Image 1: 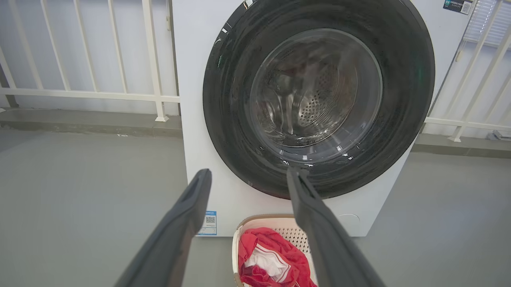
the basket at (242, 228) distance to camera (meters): 0.504
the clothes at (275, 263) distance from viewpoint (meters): 0.435
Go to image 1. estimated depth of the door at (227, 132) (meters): 0.414
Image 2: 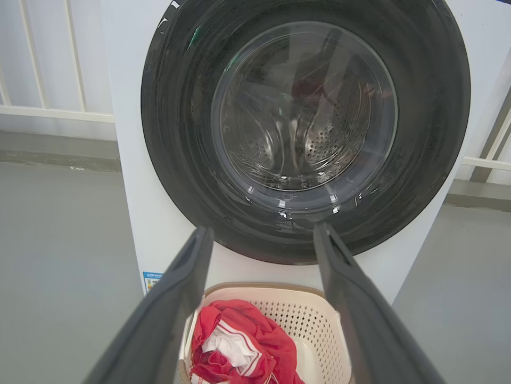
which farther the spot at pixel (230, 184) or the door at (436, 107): spot at pixel (230, 184)
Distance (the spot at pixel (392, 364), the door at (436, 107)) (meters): 0.395
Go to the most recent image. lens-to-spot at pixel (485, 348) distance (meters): 0.587
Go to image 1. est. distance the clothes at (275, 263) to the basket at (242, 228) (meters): 0.115
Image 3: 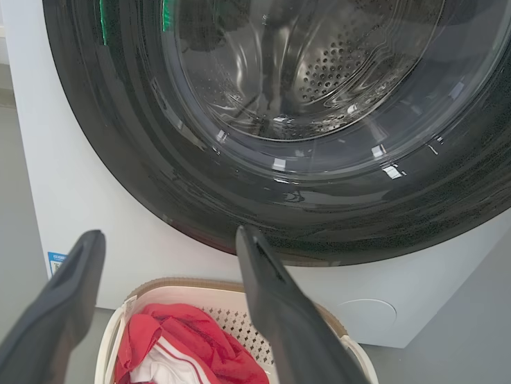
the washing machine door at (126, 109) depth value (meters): 0.299
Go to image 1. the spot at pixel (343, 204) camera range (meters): 0.571
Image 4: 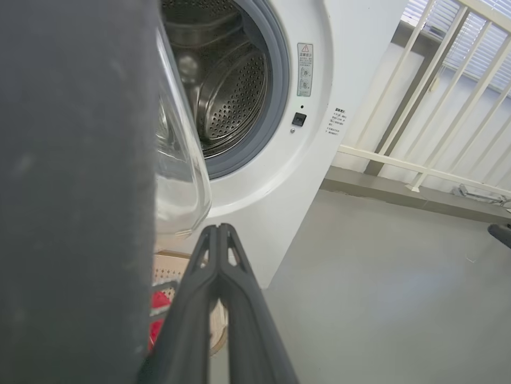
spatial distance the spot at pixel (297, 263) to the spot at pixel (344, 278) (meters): 0.153
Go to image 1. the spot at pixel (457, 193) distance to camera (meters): 0.916
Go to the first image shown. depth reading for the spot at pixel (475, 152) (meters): 1.265
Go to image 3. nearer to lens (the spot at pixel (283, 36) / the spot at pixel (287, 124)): spot at pixel (283, 36)
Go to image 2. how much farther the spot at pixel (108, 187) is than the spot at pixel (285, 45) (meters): 0.716
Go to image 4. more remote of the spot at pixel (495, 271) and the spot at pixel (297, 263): spot at pixel (495, 271)
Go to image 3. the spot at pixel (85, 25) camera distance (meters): 0.249
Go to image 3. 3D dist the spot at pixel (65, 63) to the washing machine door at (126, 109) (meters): 0.064
